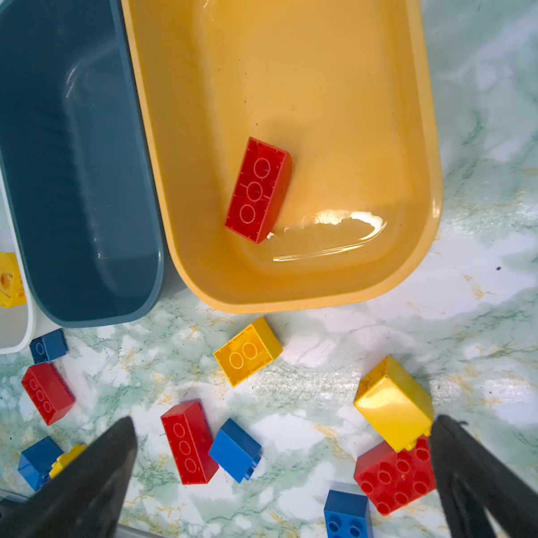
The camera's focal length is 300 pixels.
> Which appears later when sweeping across the photo from left to right, the yellow lego at (393, 402) or the red lego at (265, 169)?
the yellow lego
> To make the studs-up red brick at (393, 477) as far from the camera as the red lego at (265, 169), which way would the studs-up red brick at (393, 477) need to move, toward the camera or away from the camera?
away from the camera
> With x increasing rightward in the image, would sorting the list [the red lego at (265, 169), the yellow lego at (393, 402)] by descending x leave it unchanged?
no
> If the red lego at (265, 169) and the studs-up red brick at (393, 477) were slid sideways until both sat on one line of sight from the camera, which would block the view of the other, the studs-up red brick at (393, 477) or the red lego at (265, 169)?
the studs-up red brick
> Turn this picture through a full turn: is the studs-up red brick at (393, 477) then on the right or left of it?
right
> Scanning this photo from bottom to top, which do you reach first, the red lego at (265, 169) or the yellow lego at (393, 402)?
the yellow lego
